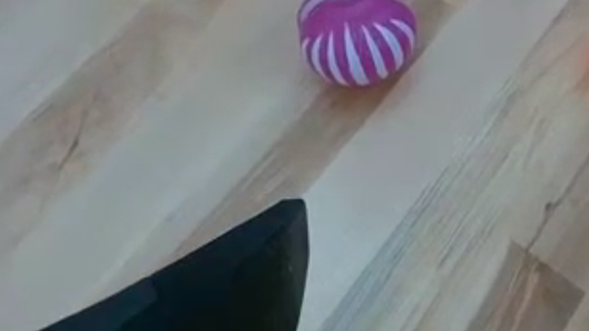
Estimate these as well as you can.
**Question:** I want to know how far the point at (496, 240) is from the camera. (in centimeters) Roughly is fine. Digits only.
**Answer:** 28

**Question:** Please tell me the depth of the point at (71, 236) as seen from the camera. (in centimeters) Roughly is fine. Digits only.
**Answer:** 31

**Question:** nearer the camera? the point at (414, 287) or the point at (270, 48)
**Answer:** point at (414, 287)

